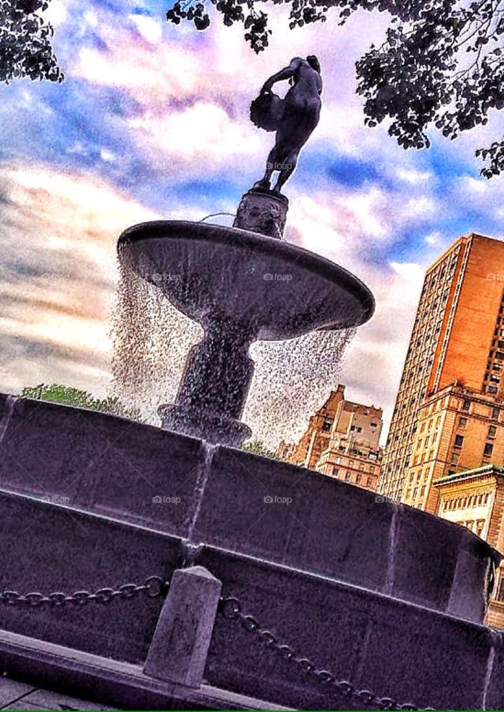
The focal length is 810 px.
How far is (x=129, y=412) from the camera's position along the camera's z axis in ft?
42.5

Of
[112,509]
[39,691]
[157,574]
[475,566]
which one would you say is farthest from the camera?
[475,566]

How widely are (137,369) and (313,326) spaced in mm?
2492

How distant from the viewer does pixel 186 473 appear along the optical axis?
5941 millimetres

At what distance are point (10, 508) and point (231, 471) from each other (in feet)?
5.43

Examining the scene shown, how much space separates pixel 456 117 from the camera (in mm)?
10086

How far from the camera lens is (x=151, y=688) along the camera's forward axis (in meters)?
3.96

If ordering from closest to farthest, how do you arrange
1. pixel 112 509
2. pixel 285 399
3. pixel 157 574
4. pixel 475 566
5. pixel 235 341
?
pixel 157 574 < pixel 112 509 < pixel 475 566 < pixel 235 341 < pixel 285 399

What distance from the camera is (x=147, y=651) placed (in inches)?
181

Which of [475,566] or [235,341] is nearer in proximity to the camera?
[475,566]

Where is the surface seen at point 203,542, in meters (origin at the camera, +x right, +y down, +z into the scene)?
(-0.34, 1.30, 5.64)

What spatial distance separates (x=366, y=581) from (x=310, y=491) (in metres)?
0.79

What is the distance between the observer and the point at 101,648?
4629 millimetres

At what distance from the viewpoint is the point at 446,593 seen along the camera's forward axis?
645cm

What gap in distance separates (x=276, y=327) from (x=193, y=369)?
3.65ft

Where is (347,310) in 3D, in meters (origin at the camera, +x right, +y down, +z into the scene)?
(1.08, -0.51, 9.13)

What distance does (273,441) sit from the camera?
1181 centimetres

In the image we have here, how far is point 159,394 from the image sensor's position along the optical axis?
10641mm

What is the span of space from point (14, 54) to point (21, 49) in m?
0.11

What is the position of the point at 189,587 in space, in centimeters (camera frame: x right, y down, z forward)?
(-32, 120, 419)

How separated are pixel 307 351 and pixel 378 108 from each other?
3.11 m

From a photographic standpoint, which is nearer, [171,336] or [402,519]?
[402,519]

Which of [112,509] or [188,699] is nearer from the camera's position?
[188,699]
